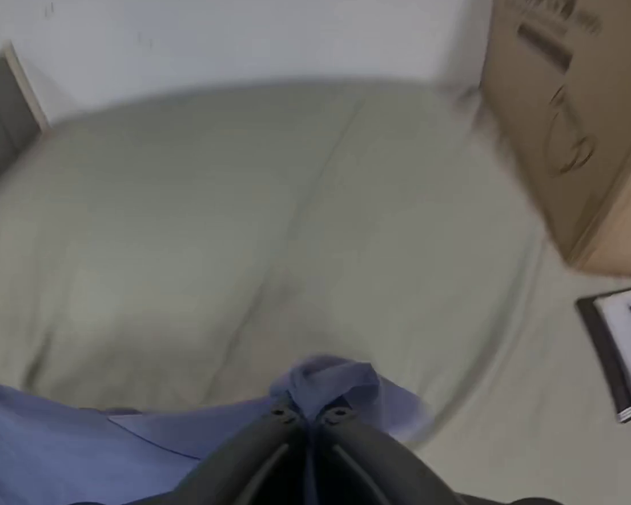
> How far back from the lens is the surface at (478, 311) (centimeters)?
Approx. 33.2 cm.
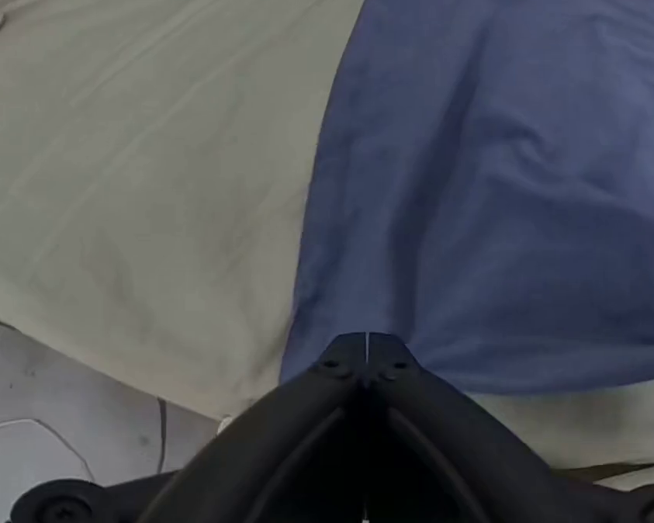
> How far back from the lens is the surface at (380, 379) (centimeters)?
Approx. 9.3 cm.
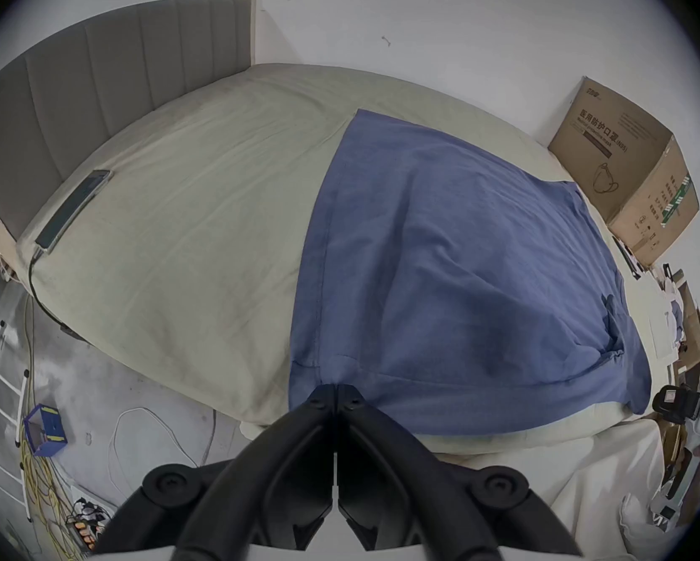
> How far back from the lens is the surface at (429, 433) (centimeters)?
Approx. 13.6 cm.
